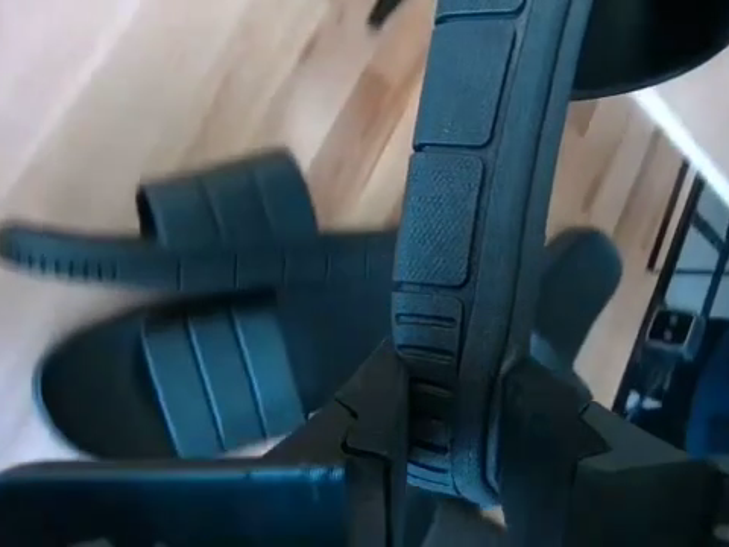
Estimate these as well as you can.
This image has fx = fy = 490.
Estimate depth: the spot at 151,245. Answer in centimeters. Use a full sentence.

Relative to the camera, the spot at 151,245 sits at a depth of 23 cm.

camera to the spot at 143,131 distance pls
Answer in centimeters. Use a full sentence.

The spot at 143,131 is at a depth of 31 cm.

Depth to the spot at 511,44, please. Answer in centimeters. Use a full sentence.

The camera sees the spot at 511,44 at a depth of 8 cm.

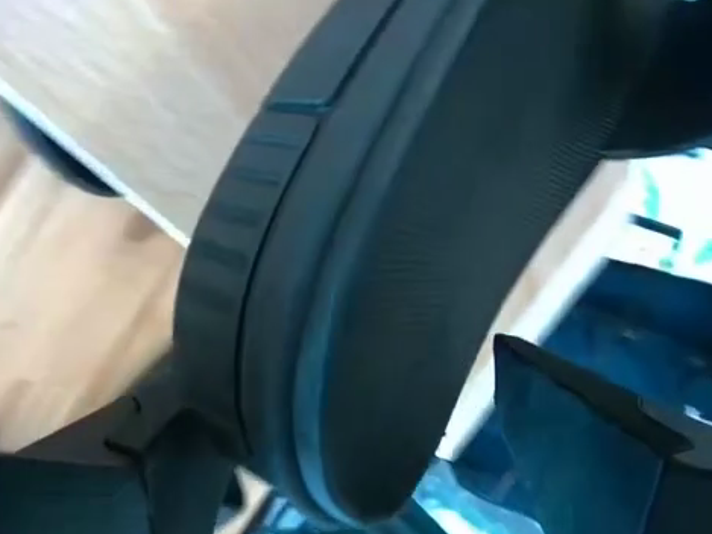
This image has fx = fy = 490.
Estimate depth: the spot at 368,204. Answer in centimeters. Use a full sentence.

Relative to the camera, the spot at 368,204 sits at a depth of 6 cm.

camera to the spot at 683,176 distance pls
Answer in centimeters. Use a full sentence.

The spot at 683,176 is at a depth of 193 cm.

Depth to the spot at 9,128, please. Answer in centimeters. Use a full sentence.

The camera sees the spot at 9,128 at a depth of 20 cm.

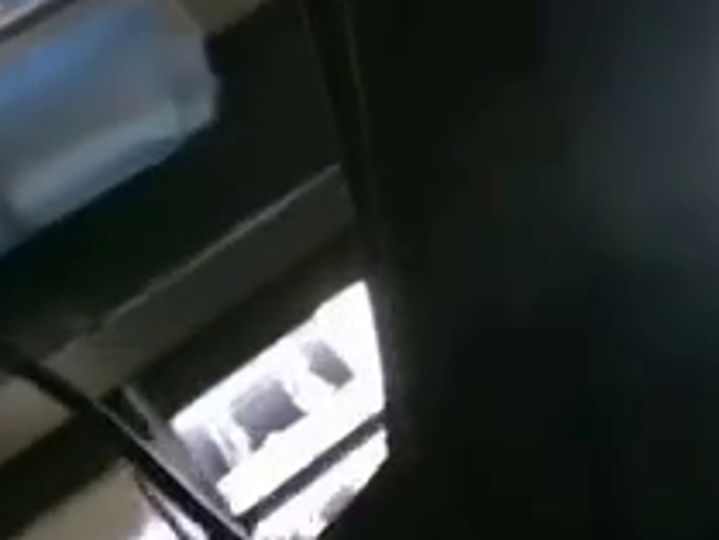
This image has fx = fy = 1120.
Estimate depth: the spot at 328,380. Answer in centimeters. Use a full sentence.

Relative to the camera, the spot at 328,380 sits at a depth of 354 cm.

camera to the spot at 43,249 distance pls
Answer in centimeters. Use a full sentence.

The spot at 43,249 is at a depth of 348 cm.

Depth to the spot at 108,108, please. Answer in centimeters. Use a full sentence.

The camera sees the spot at 108,108 at a depth of 300 cm.

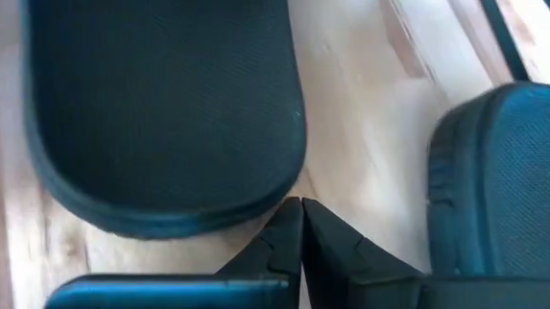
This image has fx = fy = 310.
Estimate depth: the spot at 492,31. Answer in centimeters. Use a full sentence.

Relative to the camera, the spot at 492,31 sits at a depth of 18 cm.

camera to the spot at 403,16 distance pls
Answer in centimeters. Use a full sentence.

The spot at 403,16 is at a depth of 16 cm.

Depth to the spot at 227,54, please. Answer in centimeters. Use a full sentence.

The camera sees the spot at 227,54 at a depth of 11 cm.

